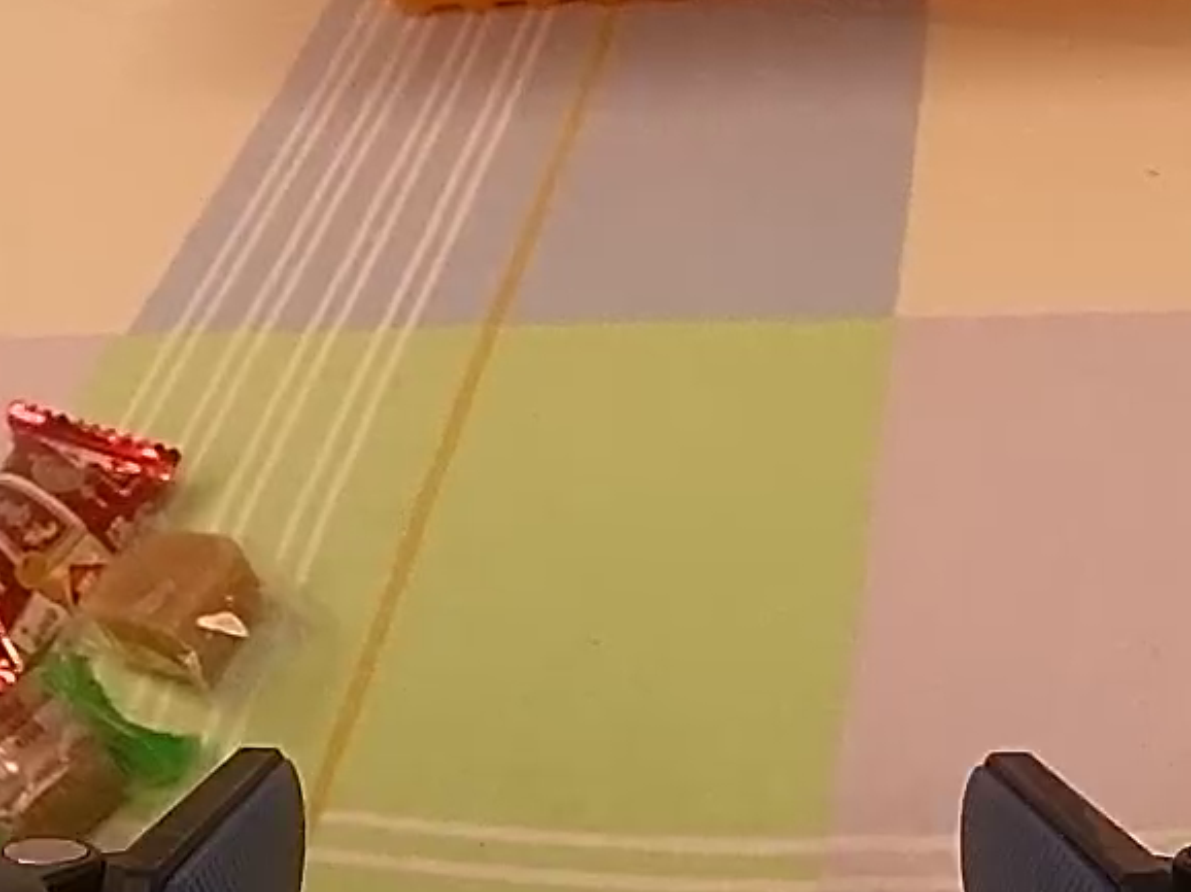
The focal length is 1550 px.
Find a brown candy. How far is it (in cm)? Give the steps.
Location: (174, 600)
Opposite edges: (147, 666), (199, 534)
Apparent size = √((199 − 147)² + (666 − 534)²) = 142 px
True size ≈ 2.2 cm
Distance from the camera = focal length × true size / apparent size = 1550 × 2.2 / 142 = 24.0 cm
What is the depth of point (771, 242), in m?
0.28
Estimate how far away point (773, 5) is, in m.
0.34
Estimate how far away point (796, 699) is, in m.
0.21
